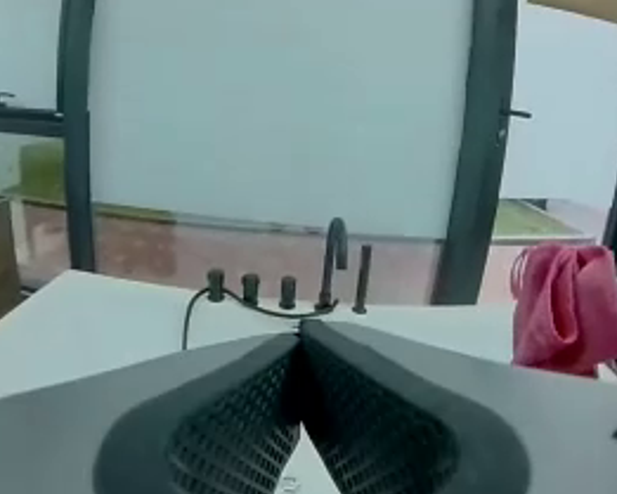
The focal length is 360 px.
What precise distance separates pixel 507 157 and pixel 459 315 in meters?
0.639

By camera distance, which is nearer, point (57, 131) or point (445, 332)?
point (445, 332)

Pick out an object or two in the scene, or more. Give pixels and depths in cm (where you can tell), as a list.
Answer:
- cloth (570,303)
- taps (294,284): 92.3 cm

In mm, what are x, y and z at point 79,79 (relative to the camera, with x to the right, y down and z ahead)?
(-801, -548, 997)

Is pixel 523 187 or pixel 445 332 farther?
pixel 523 187

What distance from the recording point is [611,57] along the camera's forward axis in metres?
1.007

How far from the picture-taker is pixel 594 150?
113.9 centimetres

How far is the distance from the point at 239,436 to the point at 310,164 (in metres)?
1.111

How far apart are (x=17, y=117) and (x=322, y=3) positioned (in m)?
1.220

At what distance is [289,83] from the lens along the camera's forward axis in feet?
3.463

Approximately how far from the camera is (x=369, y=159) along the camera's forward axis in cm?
114.8

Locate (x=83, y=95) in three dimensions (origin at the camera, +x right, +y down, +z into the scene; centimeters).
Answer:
(-78.4, -49.4, 102.1)

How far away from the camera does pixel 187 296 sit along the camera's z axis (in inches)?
33.26

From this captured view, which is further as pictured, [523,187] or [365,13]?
[523,187]

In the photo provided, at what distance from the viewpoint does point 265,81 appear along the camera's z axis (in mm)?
1051

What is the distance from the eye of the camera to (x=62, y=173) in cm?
119.4

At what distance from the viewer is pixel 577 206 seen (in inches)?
48.21

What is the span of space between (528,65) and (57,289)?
1606mm
